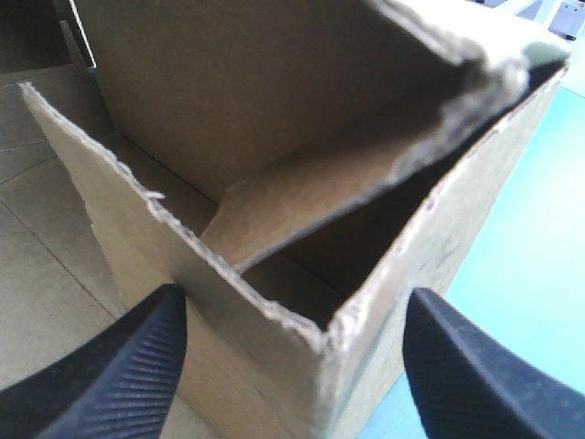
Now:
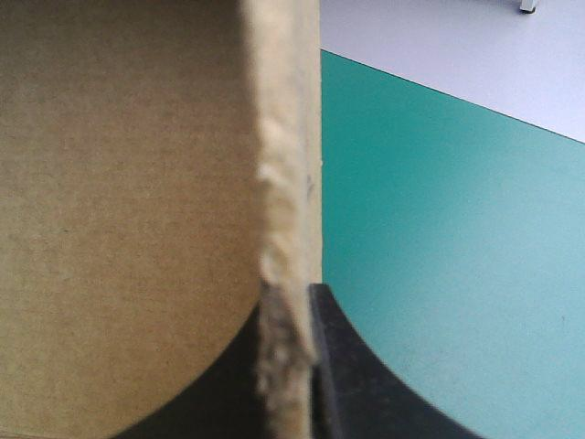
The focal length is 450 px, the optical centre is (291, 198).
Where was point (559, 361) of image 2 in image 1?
out of view
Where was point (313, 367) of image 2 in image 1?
on the gripper
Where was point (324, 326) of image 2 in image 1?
on the gripper
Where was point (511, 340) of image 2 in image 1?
out of view
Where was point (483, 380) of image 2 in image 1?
out of view
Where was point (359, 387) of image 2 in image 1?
on the gripper
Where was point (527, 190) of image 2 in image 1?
out of view
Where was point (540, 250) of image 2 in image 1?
out of view
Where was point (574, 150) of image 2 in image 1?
out of view
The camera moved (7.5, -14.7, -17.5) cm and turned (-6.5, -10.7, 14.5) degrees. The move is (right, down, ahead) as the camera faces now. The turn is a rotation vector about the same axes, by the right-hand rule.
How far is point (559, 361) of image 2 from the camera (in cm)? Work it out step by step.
Same point in image 1: out of view, so can't triangulate
Estimated depth ≈ 41.3 cm
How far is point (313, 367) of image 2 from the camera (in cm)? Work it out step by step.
Same point in image 1: it moves with the camera, so can't triangulate
Estimated depth ≈ 8.5 cm
